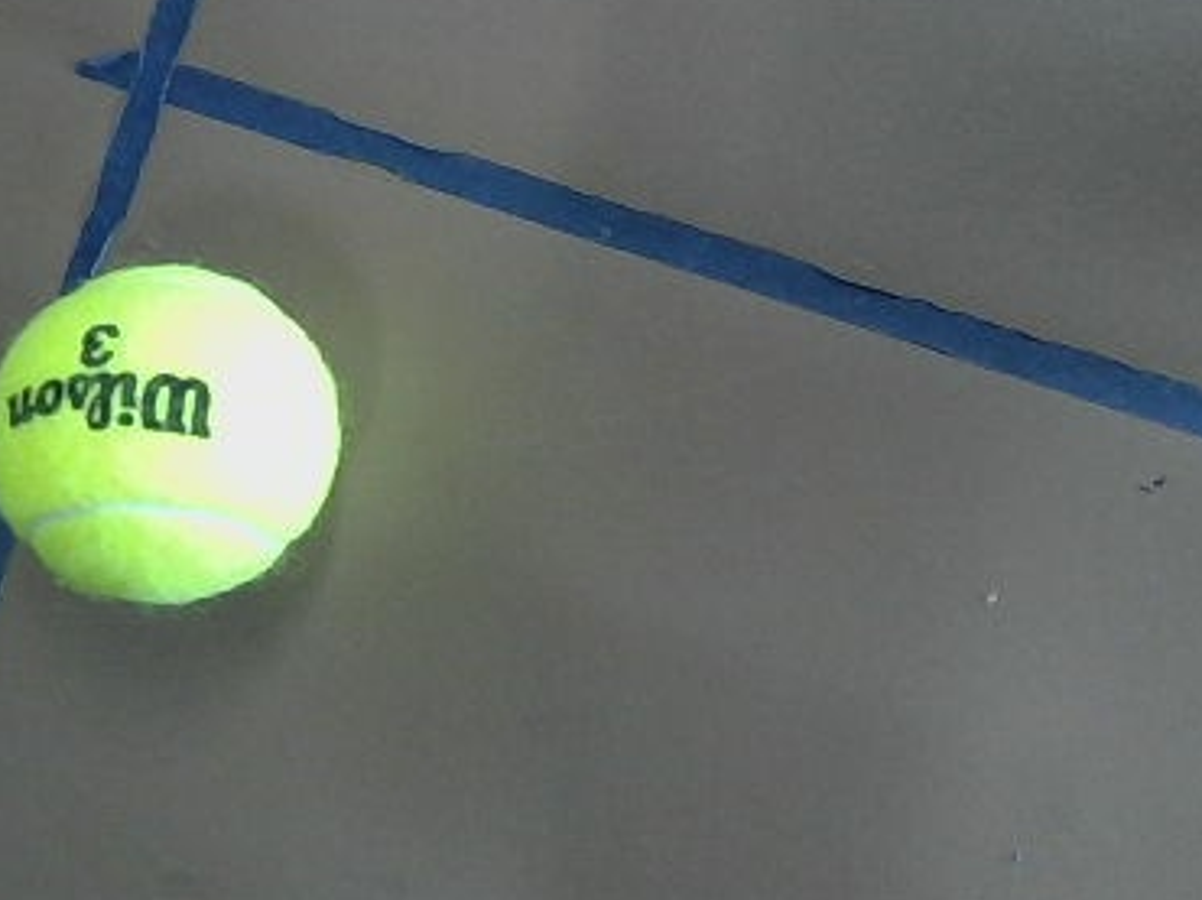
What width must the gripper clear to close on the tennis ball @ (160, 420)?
about 6.5 centimetres
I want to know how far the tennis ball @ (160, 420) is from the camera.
about 28.3 centimetres
